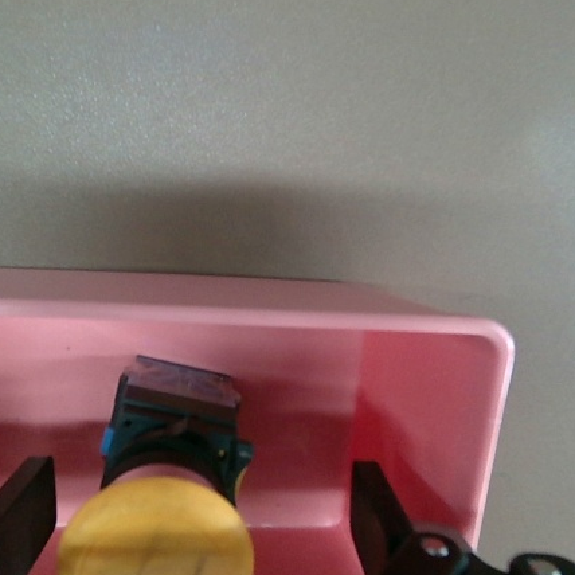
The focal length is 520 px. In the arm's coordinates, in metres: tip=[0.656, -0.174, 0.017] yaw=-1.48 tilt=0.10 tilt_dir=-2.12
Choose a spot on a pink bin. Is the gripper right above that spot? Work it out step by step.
Pink bin: pixel (439, 376)
Going straight down, the gripper lands at: (206, 446)
Error right in the image ≈ 0.060 m
Error up in the image ≈ 0.041 m
Image right, in the arm's axes = (cos(yaw), sin(yaw)) = (cos(-1.48), sin(-1.48)) = (0.091, -0.996)
Image up, in the arm's axes = (-sin(yaw), cos(yaw)) = (0.996, 0.091)
Move = error right × image right + error up × image up = 0.060 × (0.091, -0.996) + 0.041 × (0.996, 0.091) = (0.046, -0.056) m
New position = tip + move = (0.656, -0.174) + (0.046, -0.056) = (0.702, -0.230) m
Length of the move = √(0.046² + (-0.056)²) = 0.072 m
Lined up (within 0.02 m)? 0.072 ≥ 0.02, so no
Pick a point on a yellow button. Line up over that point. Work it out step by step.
Yellow button: pixel (155, 558)
Going straight down, the gripper lands at: (206, 446)
Error right in the image ≈ -0.011 m
Error up in the image ≈ 0.021 m (measured in the arm's xy plane; from this camera angle, the point appears below the landing spot)
Image right, in the arm's axes = (cos(yaw), sin(yaw)) = (cos(-1.48), sin(-1.48)) = (0.091, -0.996)
Image up, in the arm's axes = (-sin(yaw), cos(yaw)) = (0.996, 0.091)
Move = error right × image right + error up × image up = -0.011 × (0.091, -0.996) + 0.021 × (0.996, 0.091) = (0.020, 0.013) m
New position = tip + move = (0.656, -0.174) + (0.020, 0.013) = (0.676, -0.161) m
Length of the move = √(0.020² + 0.013²) = 0.024 m
Lined up to begin with (within 0.02 m)? 0.024 ≥ 0.02, so no
